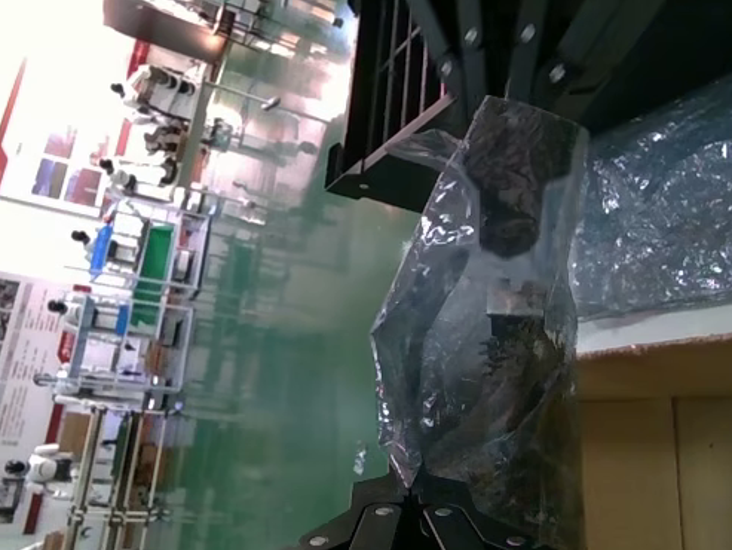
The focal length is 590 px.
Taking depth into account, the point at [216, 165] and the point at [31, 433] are 12.4 ft apart.
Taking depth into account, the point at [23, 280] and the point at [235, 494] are 14.2 ft apart.
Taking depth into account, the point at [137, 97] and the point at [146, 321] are 9.5 ft apart.
